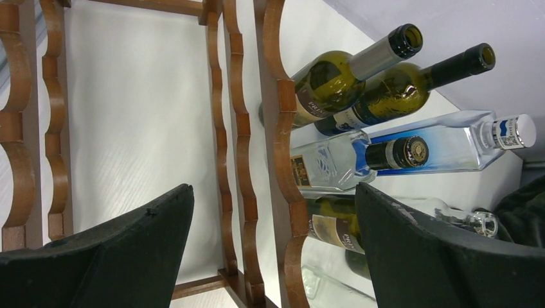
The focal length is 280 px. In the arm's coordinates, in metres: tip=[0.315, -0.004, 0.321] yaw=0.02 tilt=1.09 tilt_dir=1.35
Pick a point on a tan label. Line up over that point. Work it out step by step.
Tan label: pixel (305, 181)
Going straight down, the gripper lands at: (194, 195)
Gap right in the image ≈ 0.128 m
Gap up in the image ≈ 0.017 m
Image right, in the arm's axes = (cos(yaw), sin(yaw)) = (cos(0.02), sin(0.02)) = (1.000, 0.020)
Image up, in the arm's axes = (-sin(yaw), cos(yaw)) = (-0.020, 1.000)
Move = gap right × image right + gap up × image up = 0.128 × (1.000, 0.020) + 0.017 × (-0.020, 1.000) = (0.128, 0.020) m
New position = tip + move = (0.315, -0.004) + (0.128, 0.020) = (0.443, 0.016) m
Distance to move = √(0.128² + 0.020²) = 0.130 m
Lined up already (within 0.02 m)? 0.130 ≥ 0.02, so no
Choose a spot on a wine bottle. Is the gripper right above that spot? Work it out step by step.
Wine bottle: pixel (394, 96)
Going straight down, the gripper lands at: (194, 195)
Gap right in the image ≈ 0.226 m
Gap up in the image ≈ 0.127 m
Image right, in the arm's axes = (cos(yaw), sin(yaw)) = (cos(0.02), sin(0.02)) = (1.000, 0.020)
Image up, in the arm's axes = (-sin(yaw), cos(yaw)) = (-0.020, 1.000)
Move = gap right × image right + gap up × image up = 0.226 × (1.000, 0.020) + 0.127 × (-0.020, 1.000) = (0.223, 0.132) m
New position = tip + move = (0.315, -0.004) + (0.223, 0.132) = (0.538, 0.128) m
Distance to move = √(0.223² + 0.132²) = 0.259 m
Lined up (within 0.02 m)? 0.259 ≥ 0.02, so no
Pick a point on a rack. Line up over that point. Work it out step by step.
Rack: pixel (17, 51)
Going straight down, the gripper lands at: (194, 195)
Gap right in the image ≈ -0.177 m
Gap up in the image ≈ 0.127 m
Image right, in the arm's axes = (cos(yaw), sin(yaw)) = (cos(0.02), sin(0.02)) = (1.000, 0.020)
Image up, in the arm's axes = (-sin(yaw), cos(yaw)) = (-0.020, 1.000)
Move = gap right × image right + gap up × image up = -0.177 × (1.000, 0.020) + 0.127 × (-0.020, 1.000) = (-0.180, 0.123) m
New position = tip + move = (0.315, -0.004) + (-0.180, 0.123) = (0.135, 0.119) m
Distance to move = √((-0.180)² + 0.123²) = 0.218 m
Lined up already (within 0.02 m)? 0.218 ≥ 0.02, so no
